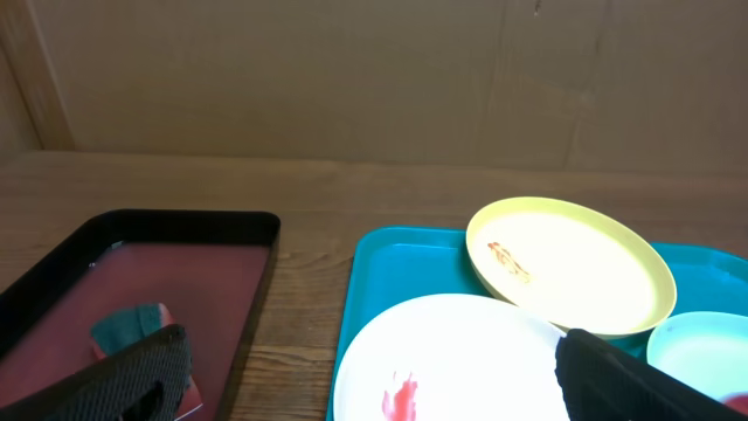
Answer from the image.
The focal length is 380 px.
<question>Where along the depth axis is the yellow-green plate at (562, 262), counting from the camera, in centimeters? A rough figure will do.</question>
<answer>39 centimeters.</answer>
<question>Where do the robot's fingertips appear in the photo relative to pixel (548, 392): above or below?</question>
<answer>Above.</answer>
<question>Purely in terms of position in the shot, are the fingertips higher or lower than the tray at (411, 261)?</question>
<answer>Lower.</answer>
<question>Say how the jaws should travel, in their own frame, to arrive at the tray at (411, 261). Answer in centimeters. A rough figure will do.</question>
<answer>Right by 4 centimeters, down by 15 centimeters, forward by 26 centimeters.</answer>
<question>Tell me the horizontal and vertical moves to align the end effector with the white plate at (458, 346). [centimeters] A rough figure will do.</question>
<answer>Right by 6 centimeters, down by 15 centimeters.</answer>
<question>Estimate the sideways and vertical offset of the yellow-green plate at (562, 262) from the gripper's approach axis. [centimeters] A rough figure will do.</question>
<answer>Right by 19 centimeters, down by 14 centimeters.</answer>
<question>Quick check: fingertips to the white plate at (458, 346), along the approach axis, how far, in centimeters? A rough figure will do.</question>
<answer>15 centimeters.</answer>
